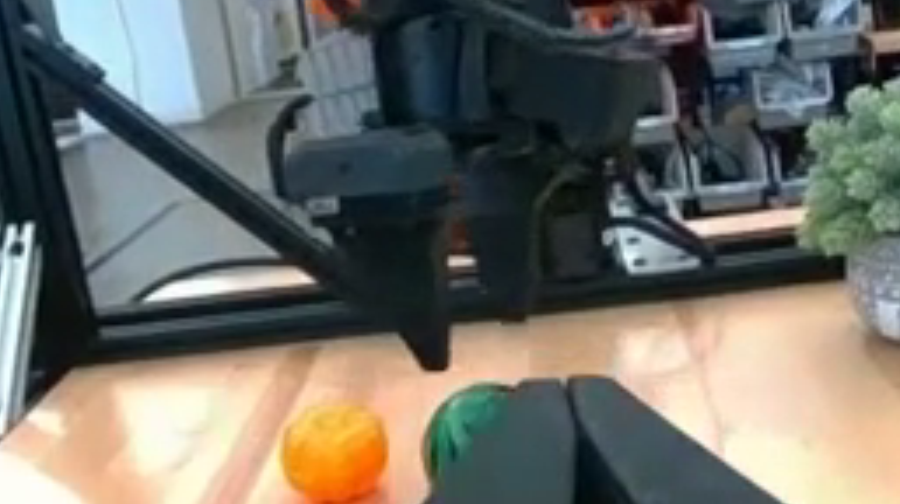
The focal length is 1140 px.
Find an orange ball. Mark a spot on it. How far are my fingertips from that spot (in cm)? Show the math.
Where the fingertips would meet: at (560, 421), depth ≈ 10.9 cm
Orange ball: at (330, 439), depth ≈ 53.3 cm
Forward = object depth - fingertip depth = 53.3 - 10.9 = 42.4 cm
Right of the fingertips ≈ -6.6 cm
Down from the fingertips ≈ 8.1 cm
Total distance = √(forward² + right² + down²) = √(42.4² + (-6.6)² + 8.1²) = 43.7 cm
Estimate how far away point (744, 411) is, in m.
0.57
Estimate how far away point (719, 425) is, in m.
0.56
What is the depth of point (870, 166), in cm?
58.0
